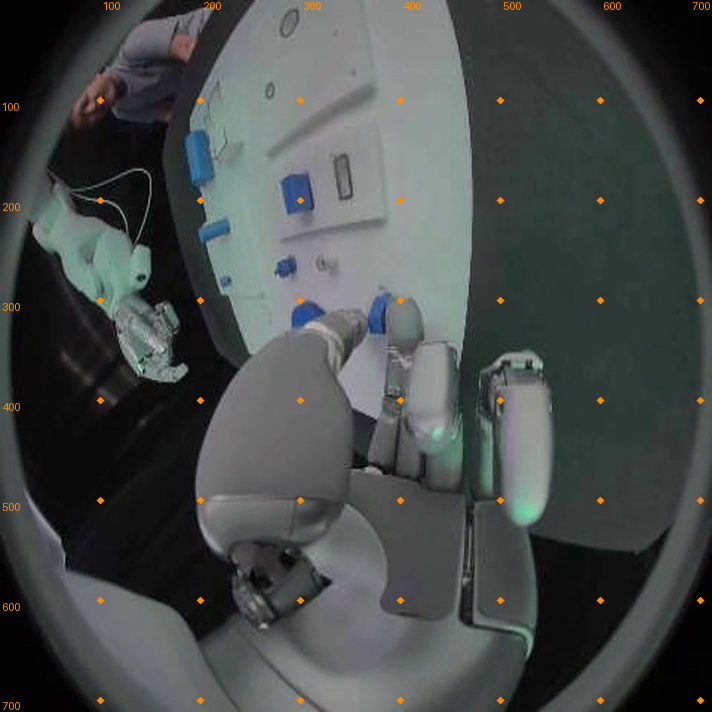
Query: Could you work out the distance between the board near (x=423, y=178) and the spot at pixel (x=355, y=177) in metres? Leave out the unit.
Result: 0.043
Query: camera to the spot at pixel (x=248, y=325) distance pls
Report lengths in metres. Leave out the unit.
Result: 0.309
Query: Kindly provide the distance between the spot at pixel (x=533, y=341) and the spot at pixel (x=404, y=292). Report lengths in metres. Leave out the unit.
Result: 0.093
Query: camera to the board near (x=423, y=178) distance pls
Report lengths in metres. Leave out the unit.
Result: 0.095
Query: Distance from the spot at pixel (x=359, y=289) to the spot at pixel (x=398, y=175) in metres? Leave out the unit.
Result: 0.075
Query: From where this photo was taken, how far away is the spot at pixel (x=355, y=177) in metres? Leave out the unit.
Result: 0.109
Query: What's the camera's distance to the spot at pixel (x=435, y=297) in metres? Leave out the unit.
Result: 0.127
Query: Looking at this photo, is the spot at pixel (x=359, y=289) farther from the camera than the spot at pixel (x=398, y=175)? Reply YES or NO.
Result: YES
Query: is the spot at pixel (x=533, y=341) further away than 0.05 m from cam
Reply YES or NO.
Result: YES
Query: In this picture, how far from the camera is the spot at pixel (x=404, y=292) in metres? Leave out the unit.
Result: 0.138
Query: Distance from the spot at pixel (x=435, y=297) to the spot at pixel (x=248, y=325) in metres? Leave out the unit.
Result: 0.299
